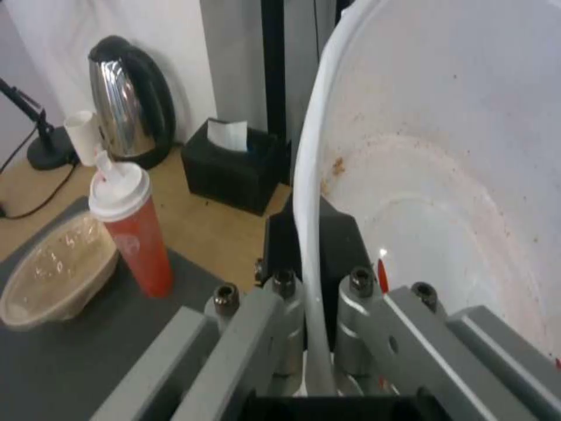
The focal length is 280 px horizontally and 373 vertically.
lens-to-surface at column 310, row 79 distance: 1008 millimeters
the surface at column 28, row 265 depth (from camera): 505 millimeters
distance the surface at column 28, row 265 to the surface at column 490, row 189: 684 millimeters
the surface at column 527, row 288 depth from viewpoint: 188 millimeters
